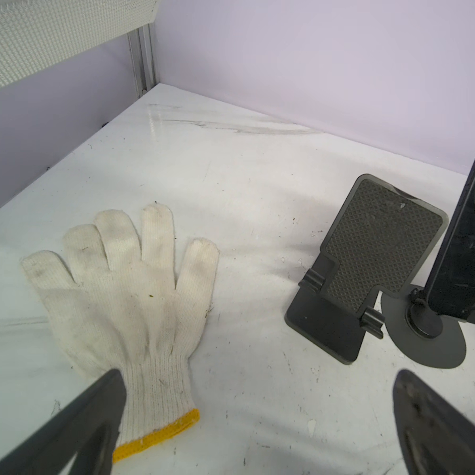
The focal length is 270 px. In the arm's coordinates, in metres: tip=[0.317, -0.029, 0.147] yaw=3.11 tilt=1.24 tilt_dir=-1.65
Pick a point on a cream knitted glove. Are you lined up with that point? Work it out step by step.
Cream knitted glove: at (127, 319)
Where the gripper would land if it went straight down: (234, 444)
Error right in the picture ≈ -0.094 m
Error up in the picture ≈ 0.074 m
Picture right, in the arm's axes = (cos(yaw), sin(yaw)) = (cos(3.11), sin(3.11)) = (-1.000, 0.032)
Picture up, in the arm's axes = (-sin(yaw), cos(yaw)) = (-0.032, -1.000)
Move = error right × picture right + error up × picture up = -0.094 × (-1.000, 0.032) + 0.074 × (-0.032, -1.000) = (0.092, -0.077) m
Goal = tip + move = (0.317, -0.029) + (0.092, -0.077) = (0.409, -0.106) m
Distance to move = √(0.092² + (-0.077)²) = 0.120 m
Lined up (within 0.02 m)? 0.120 ≥ 0.02, so no
